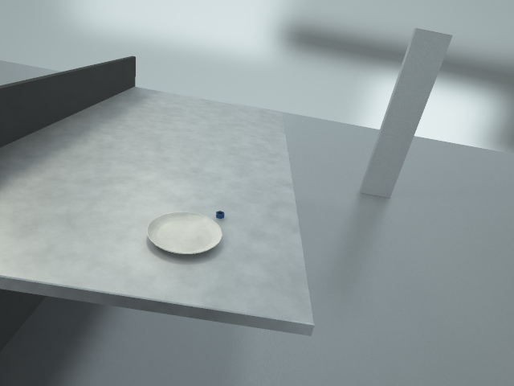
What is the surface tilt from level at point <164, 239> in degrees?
1
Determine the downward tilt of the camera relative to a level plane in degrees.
26
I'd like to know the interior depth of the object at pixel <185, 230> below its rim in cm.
1.1
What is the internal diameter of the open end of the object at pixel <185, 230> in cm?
15.5
